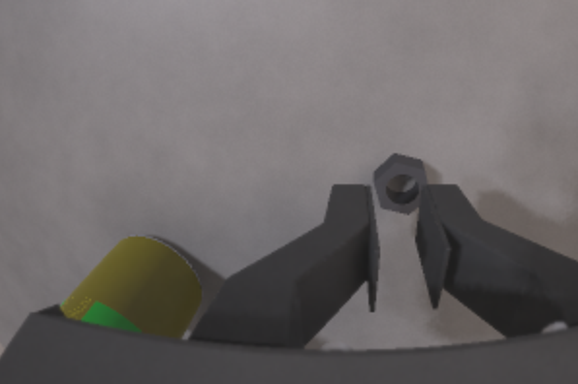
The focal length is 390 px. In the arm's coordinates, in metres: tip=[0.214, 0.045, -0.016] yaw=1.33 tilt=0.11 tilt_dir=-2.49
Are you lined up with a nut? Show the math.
Nut: at (400, 198)
Where the gripper would land: (390, 177)
Gap right in the image: about 0.005 m
Gap up in the image: about -0.010 m
Image right, in the arm's axes = (cos(yaw), sin(yaw)) = (cos(1.33), sin(1.33)) = (0.238, 0.971)
Image up, in the arm's axes = (-sin(yaw), cos(yaw)) = (-0.971, 0.238)
Move = gap right * image right + gap up * image up = 0.005 * (0.238, 0.971) + (-0.010) * (-0.971, 0.238) = (0.011, 0.002) m
Target = tip + move = (0.214, 0.045) + (0.011, 0.002) = (0.225, 0.047) m
Length of the move = sqrt(0.011^2 + 0.002^2) = 0.011 m
Lined up (within 0.02 m)? 0.011 < 0.02, so yes
